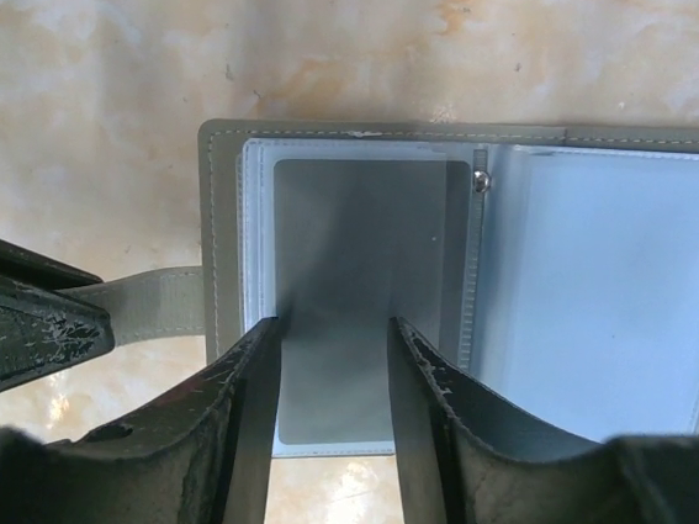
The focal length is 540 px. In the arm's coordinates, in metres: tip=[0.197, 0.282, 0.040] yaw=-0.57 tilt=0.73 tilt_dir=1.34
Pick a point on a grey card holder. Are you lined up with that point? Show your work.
Grey card holder: at (581, 250)
Going straight down, the gripper lands at: (336, 324)
Offset right in the picture ≈ 0.064 m
Offset up in the picture ≈ 0.022 m
Picture right, in the arm's axes = (cos(yaw), sin(yaw)) = (cos(-0.57), sin(-0.57)) = (0.842, -0.540)
Picture up, in the arm's axes = (-sin(yaw), cos(yaw)) = (0.540, 0.842)
Move = offset right × picture right + offset up × picture up = 0.064 × (0.842, -0.540) + 0.022 × (0.540, 0.842) = (0.066, -0.016) m
Target = tip + move = (0.197, 0.282) + (0.066, -0.016) = (0.263, 0.266) m
Distance to move = √(0.066² + (-0.016)²) = 0.068 m
Lined up (within 0.02 m)? 0.068 ≥ 0.02, so no
